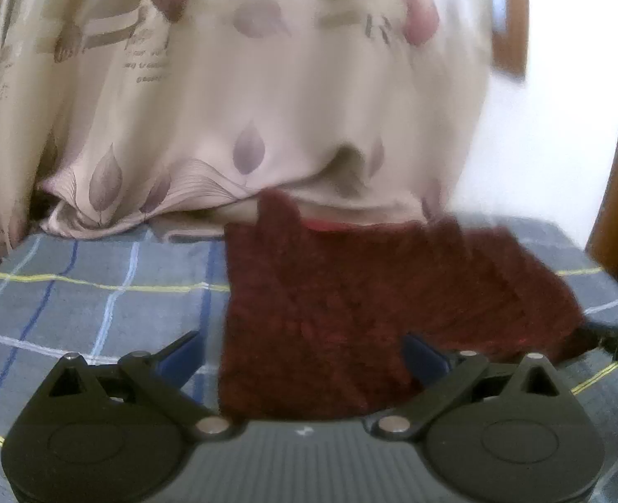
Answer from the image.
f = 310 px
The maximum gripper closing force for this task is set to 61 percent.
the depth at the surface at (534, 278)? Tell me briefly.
It's roughly 31.5 cm from the lens.
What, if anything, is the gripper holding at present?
Nothing; the gripper is open.
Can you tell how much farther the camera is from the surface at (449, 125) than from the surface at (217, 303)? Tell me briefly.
Approximately 17.5 cm.
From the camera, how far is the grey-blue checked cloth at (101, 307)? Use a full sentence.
The camera is 26.7 cm from the grey-blue checked cloth at (101, 307).
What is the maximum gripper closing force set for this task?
61 percent
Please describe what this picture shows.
A dark reddish-brown cloth lies on a grey-blue checked cover behind an open black gripper, with a beige curtain bearing a leaf pattern and a white wall in the background.
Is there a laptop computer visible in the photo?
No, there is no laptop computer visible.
